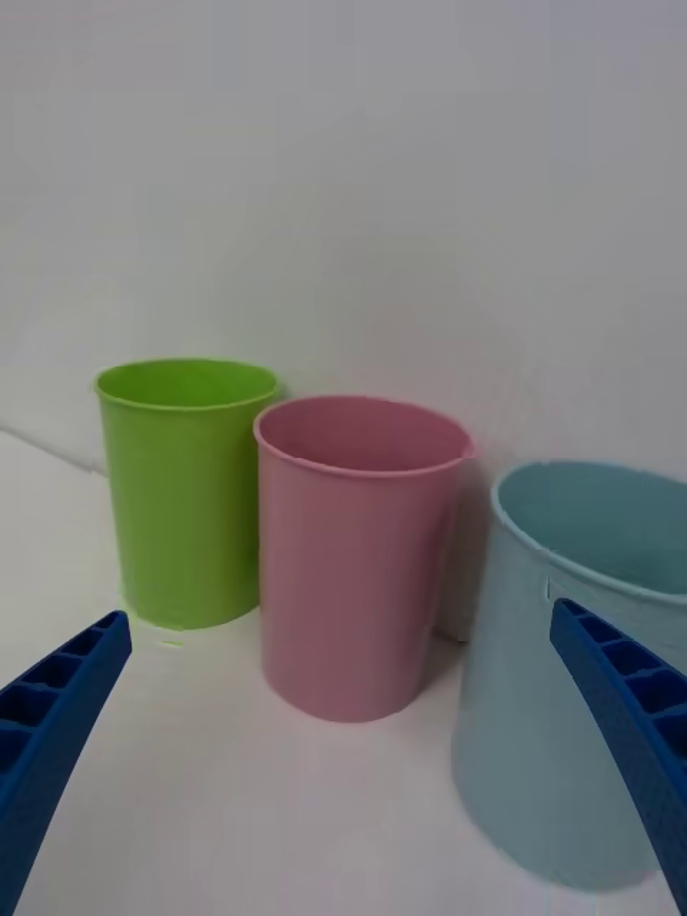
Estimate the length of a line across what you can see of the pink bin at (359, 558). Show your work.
Real span ≈ 26.5 cm
Edges: (368, 398), (377, 719)
Span in the image = sqrt((377 - 368)^2 + (719 - 398)^2) = 321 px
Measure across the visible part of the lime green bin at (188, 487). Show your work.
Real span ≈ 26.8 cm
Edges: (184, 359), (221, 624)
Span in the image = sqrt((221 - 184)^2 + (624 - 359)^2) = 268 px
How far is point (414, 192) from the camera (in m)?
0.43
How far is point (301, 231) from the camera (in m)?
0.50
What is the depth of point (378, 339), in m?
0.49
